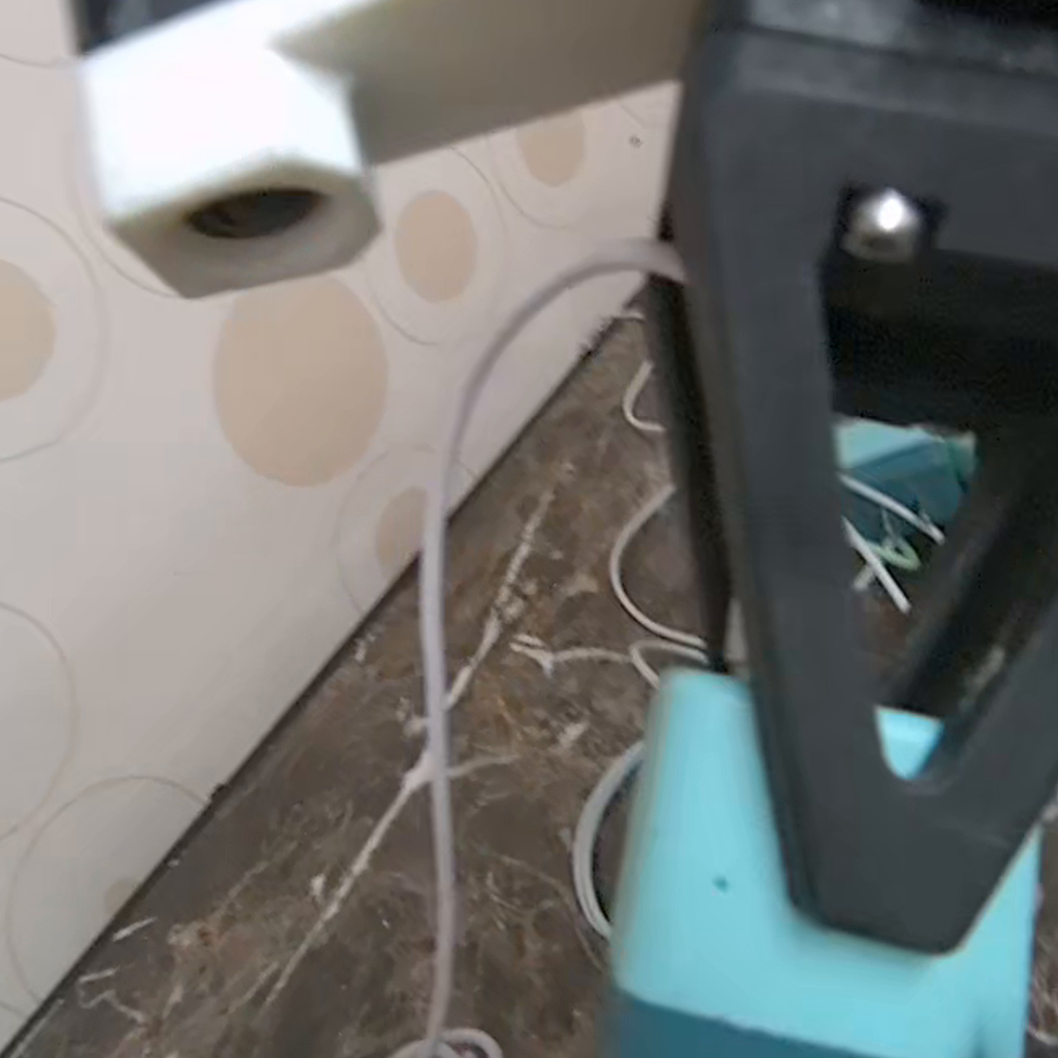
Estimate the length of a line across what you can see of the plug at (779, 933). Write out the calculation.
Real size ≈ 4.0 cm
Edges: (614, 904), (1029, 978)
Apparent size = √((1029 − 614)² + (978 − 904)²) = 422 px
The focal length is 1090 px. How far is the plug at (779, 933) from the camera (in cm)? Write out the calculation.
Depth = focal length × real size ÷ apparent size = 1090 × 4.0 ÷ 422 = 10.3 cm
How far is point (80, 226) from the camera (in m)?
0.482
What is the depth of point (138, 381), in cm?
50.6
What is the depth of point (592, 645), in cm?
45.3
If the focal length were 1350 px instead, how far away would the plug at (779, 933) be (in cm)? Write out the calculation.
Depth = focal length × real size ÷ apparent size = 1350 × 4.0 ÷ 422 = 12.8 cm
